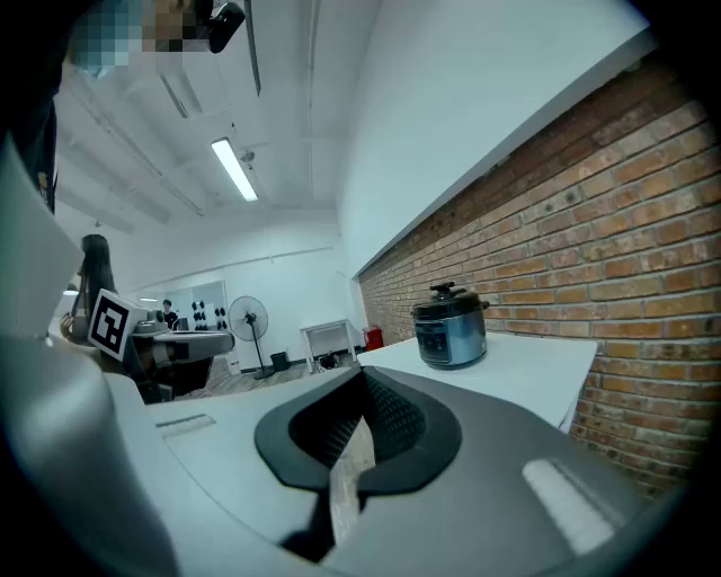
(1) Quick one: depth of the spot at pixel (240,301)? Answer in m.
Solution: 2.70 meters.
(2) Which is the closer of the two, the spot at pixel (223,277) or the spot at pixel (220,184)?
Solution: The spot at pixel (220,184).
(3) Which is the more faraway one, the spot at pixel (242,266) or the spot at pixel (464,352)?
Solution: The spot at pixel (242,266).
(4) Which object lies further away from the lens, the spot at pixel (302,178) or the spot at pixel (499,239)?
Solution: The spot at pixel (302,178).
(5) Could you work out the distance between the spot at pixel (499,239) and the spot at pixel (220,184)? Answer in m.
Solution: 3.64 meters.
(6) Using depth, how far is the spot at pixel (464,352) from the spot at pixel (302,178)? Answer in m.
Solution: 3.21 meters.
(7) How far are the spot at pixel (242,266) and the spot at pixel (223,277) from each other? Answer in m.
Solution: 0.46 meters.
